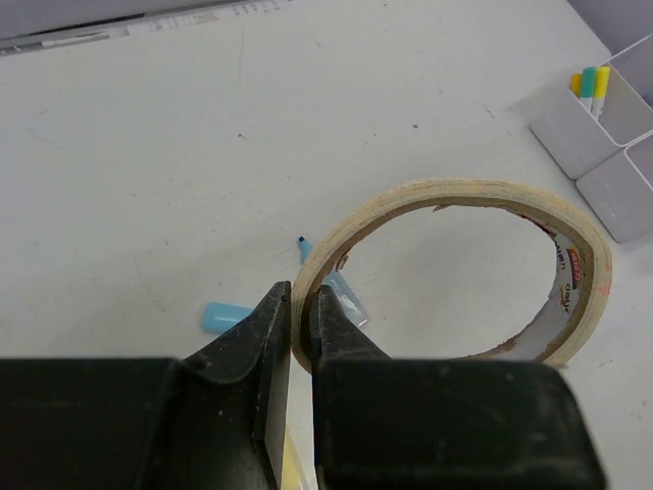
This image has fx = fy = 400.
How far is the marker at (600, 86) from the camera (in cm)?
40.8
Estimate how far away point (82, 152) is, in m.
0.389
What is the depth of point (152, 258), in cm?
36.3
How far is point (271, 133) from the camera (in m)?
0.438
